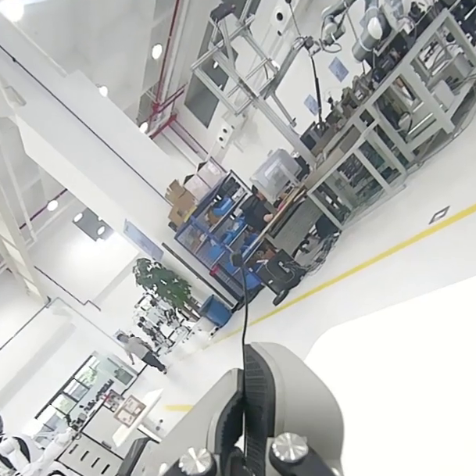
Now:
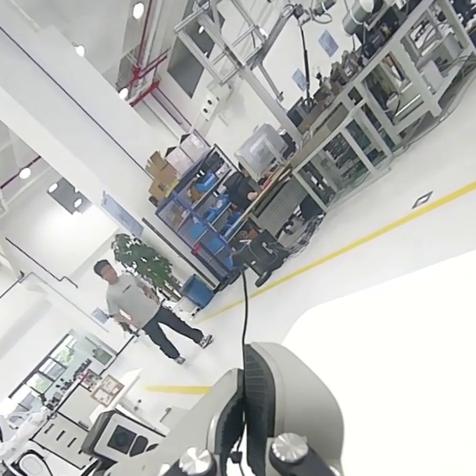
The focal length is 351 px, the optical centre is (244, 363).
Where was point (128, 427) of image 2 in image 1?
hidden
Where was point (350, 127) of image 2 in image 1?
[363, 148]
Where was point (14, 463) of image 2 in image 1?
out of view
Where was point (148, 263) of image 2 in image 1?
[167, 286]
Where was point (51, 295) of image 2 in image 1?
[75, 318]
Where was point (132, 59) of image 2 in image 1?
[151, 95]
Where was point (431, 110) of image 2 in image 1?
[444, 127]
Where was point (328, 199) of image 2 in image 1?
[343, 218]
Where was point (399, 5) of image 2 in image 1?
[407, 30]
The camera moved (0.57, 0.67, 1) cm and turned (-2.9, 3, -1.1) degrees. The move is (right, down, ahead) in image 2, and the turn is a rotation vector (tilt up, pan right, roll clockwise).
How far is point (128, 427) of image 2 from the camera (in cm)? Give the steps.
Same point in image 1: hidden, so can't triangulate
Estimated depth ≈ 26.7 cm
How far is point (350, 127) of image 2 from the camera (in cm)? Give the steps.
Same point in image 1: (363, 148)
Lens distortion: small
Corrected for the turn = (363, 148) rotated by (2.9, -3, 1.1) degrees = (351, 129)
Disparity in y = 129 - 127 = 2 px, too small to triangulate
Estimated depth ≈ 354.3 cm
